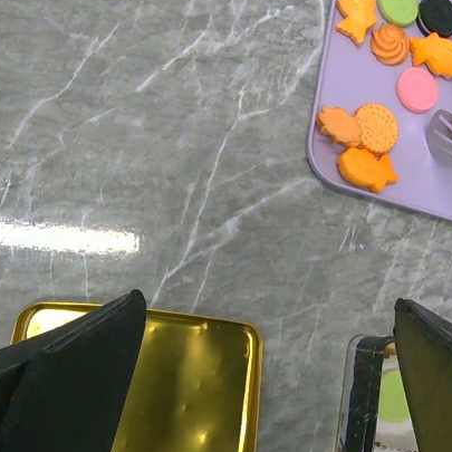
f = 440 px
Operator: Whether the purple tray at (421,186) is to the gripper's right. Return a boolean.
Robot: True
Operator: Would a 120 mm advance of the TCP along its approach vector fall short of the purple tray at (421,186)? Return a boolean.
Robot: True
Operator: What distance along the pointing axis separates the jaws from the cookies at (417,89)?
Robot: Approximately 31.9 cm.
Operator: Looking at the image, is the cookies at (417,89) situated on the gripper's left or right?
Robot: Right.
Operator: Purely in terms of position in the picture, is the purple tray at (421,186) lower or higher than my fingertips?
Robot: Higher.
